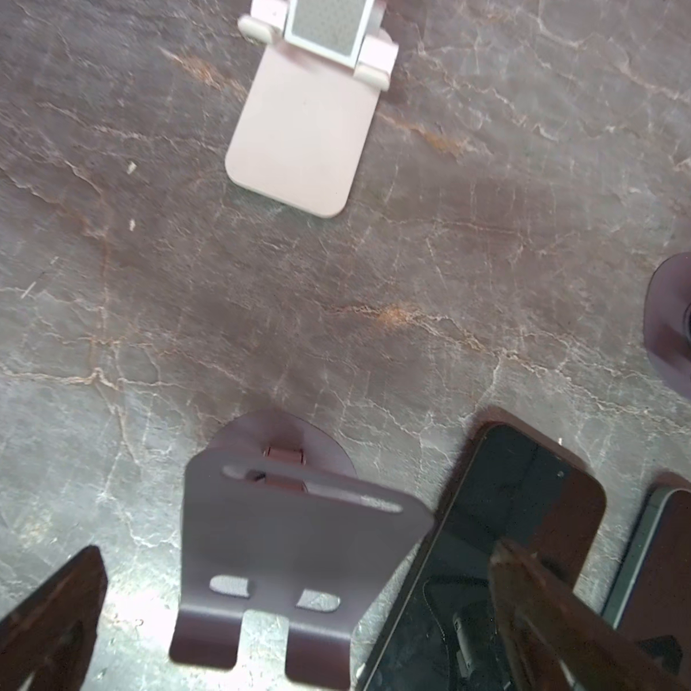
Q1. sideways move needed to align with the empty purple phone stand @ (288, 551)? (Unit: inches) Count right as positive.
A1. -0.1

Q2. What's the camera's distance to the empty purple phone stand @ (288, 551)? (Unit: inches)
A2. 4.1

